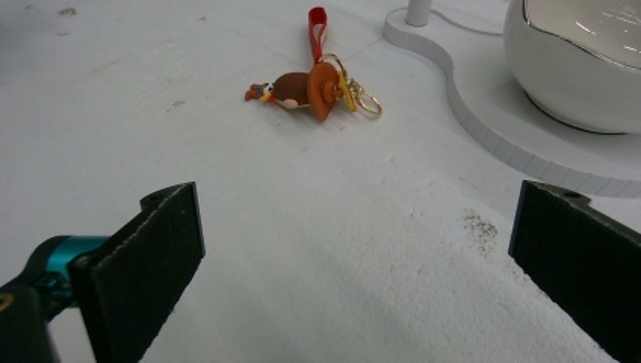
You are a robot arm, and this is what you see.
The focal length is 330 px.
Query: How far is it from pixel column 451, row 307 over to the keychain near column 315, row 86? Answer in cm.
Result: 14.8 centimetres
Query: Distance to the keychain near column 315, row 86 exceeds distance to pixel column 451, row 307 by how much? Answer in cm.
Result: 6.7 centimetres
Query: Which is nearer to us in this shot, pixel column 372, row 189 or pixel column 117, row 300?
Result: pixel column 117, row 300
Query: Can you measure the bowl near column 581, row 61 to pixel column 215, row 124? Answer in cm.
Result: 21.6 centimetres
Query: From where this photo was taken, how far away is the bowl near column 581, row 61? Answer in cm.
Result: 16.4 centimetres
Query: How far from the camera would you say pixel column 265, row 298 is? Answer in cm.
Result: 15.0 centimetres
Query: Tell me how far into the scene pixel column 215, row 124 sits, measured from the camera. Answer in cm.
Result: 23.0 centimetres
